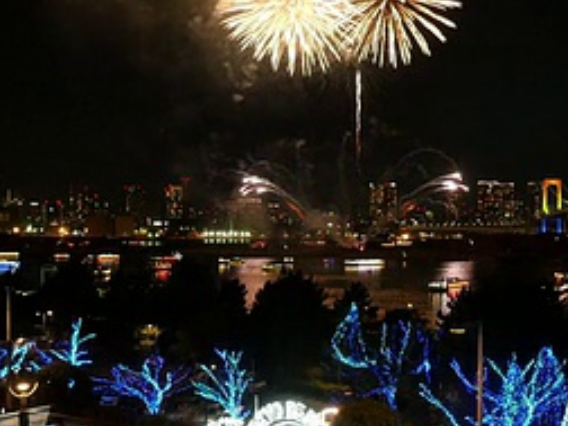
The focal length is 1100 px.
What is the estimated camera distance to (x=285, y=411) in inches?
376

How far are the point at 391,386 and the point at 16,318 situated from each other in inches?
673

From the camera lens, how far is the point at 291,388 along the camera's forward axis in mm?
22857

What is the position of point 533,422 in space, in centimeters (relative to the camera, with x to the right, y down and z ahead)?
(406, 342, 1750)

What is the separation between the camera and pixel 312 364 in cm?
2507

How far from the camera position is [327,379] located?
2348 cm

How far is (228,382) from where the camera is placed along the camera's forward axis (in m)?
20.5

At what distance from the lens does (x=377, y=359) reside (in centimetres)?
2501

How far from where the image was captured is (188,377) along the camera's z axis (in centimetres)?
2269

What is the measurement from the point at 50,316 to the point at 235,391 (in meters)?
14.5

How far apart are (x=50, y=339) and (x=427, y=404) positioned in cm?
1067

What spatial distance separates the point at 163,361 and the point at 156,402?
258 centimetres

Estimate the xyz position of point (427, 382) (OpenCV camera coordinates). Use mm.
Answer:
(3059, 3624, 23240)

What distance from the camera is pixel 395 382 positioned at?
22.9 metres

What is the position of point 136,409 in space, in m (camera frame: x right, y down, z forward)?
(-2.83, 3.80, 21.54)

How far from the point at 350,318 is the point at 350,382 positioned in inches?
98.4
